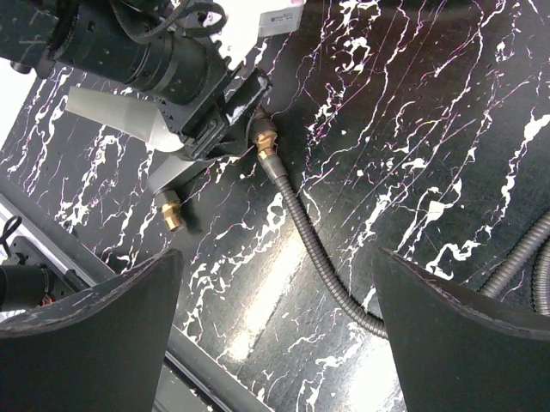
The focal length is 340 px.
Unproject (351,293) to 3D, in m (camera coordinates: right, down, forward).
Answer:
(0.072, 0.081, 0.328)

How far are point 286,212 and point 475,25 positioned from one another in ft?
0.858

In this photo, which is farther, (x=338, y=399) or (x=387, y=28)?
(x=387, y=28)

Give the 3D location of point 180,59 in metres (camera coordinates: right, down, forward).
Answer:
(-0.074, -0.113, 0.251)

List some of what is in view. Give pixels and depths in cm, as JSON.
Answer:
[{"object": "hose", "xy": [309, 232], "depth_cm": 35.2}]

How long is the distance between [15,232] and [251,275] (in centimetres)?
43.0

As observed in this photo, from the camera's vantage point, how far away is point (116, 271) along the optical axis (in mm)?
449

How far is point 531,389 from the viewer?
2.29 inches

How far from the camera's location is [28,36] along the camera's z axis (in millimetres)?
178

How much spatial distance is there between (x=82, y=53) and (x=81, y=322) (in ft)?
0.650

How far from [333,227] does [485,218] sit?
0.137 m

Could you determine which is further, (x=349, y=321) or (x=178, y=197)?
(x=178, y=197)

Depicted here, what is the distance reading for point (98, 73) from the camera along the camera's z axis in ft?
0.745

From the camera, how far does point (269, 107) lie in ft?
1.301

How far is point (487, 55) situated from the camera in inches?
12.38

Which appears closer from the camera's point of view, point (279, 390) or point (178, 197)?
point (279, 390)

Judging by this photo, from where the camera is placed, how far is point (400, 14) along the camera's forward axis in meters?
0.353

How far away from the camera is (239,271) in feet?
1.242
